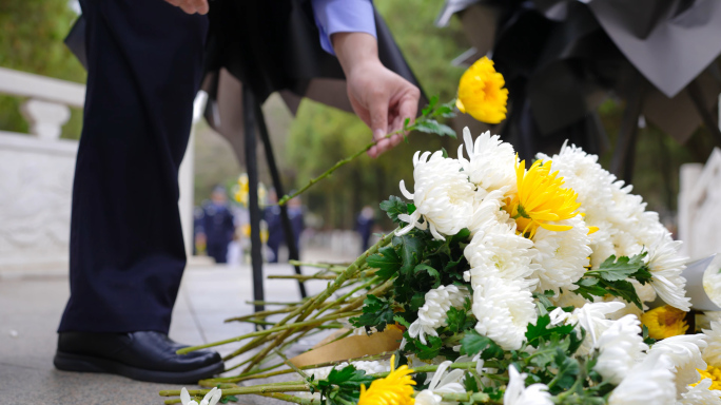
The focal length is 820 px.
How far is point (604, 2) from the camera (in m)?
1.742
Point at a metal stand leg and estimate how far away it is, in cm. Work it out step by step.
Pixel: (253, 195)
Edges: (245, 85), (257, 311)
Size in pixels = √((257 - 245)² + (311 - 85)²) = 226 px
Real size ≈ 46.8 cm
Depth = focal length · real size / size in pixels = 820 · 46.8 / 226 = 169.8 cm
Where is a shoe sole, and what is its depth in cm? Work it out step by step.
Pixel: (133, 372)
Edges: (53, 362), (223, 370)
Size in pixels = √((223 - 53)² + (370 - 362)²) = 170 px
Real size ≈ 28.8 cm
Depth = focal length · real size / size in pixels = 820 · 28.8 / 170 = 138.9 cm
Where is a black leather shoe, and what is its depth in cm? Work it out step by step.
Pixel: (135, 357)
Edges: (59, 348), (223, 367)
Size in pixels = √((223 - 59)² + (367 - 348)²) = 165 px
Real size ≈ 27.5 cm
Depth = focal length · real size / size in pixels = 820 · 27.5 / 165 = 136.7 cm
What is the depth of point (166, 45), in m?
1.434
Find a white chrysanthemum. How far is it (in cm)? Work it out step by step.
Pixel: (439, 195)
Edges: (435, 152), (442, 238)
Size in pixels = √((442 - 435)² + (238 - 152)²) = 86 px
Real size ≈ 10.5 cm
Depth = focal length · real size / size in pixels = 820 · 10.5 / 86 = 100.1 cm
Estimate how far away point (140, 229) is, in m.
1.422
